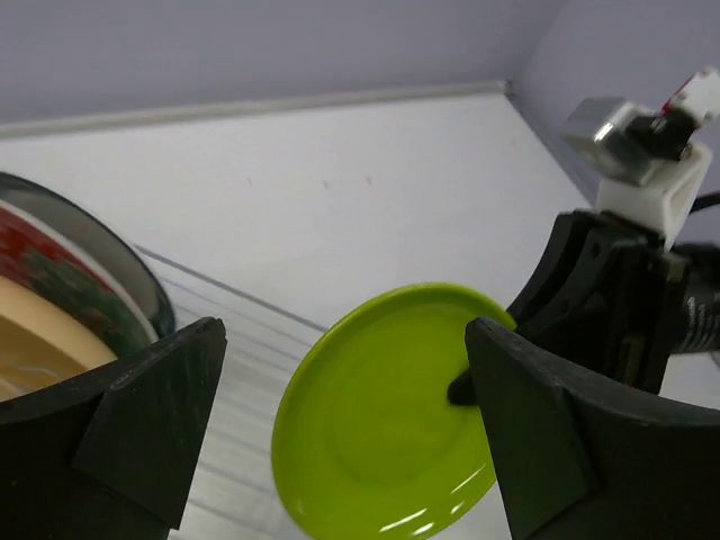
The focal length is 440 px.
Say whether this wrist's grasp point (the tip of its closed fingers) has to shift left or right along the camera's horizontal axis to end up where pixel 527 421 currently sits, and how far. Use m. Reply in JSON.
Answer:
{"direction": "right", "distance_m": 0.043}

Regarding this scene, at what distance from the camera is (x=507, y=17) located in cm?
75.1

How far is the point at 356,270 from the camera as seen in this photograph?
0.56 m

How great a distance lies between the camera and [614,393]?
80 mm

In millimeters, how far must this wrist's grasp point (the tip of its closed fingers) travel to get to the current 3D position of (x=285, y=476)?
107

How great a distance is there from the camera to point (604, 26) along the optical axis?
0.71 metres

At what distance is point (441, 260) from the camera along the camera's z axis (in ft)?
1.99

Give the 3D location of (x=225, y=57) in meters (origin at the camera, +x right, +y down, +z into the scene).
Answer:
(-0.188, -0.297, 0.595)

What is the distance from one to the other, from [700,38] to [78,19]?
79.1cm

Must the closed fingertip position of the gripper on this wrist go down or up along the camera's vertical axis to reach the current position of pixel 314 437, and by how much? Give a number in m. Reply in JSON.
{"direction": "down", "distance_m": 0.065}

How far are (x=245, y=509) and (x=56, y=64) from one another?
537mm

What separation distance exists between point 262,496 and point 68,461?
1.236 feet

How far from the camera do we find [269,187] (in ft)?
1.95

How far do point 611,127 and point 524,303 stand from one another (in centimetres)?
10.0

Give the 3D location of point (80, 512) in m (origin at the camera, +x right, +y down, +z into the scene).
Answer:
(-0.049, 0.041, 0.075)

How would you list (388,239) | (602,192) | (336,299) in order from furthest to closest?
(388,239), (336,299), (602,192)

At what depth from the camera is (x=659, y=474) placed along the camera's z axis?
0.06m

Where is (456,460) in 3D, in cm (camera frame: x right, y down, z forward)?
(5.4, 10.8, 25.6)

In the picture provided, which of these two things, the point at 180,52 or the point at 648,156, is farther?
the point at 180,52

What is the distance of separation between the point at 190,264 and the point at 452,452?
371 millimetres

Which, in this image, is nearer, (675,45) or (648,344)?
(648,344)

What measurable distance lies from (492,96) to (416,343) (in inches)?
30.21

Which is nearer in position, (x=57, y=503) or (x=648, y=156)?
(x=57, y=503)

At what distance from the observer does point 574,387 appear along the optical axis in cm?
8.3

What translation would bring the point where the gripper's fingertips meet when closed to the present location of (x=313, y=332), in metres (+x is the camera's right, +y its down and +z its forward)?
(-0.051, 0.048, 0.352)

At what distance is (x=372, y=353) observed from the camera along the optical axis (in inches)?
8.81

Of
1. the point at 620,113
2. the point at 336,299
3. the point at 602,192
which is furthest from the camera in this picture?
the point at 336,299
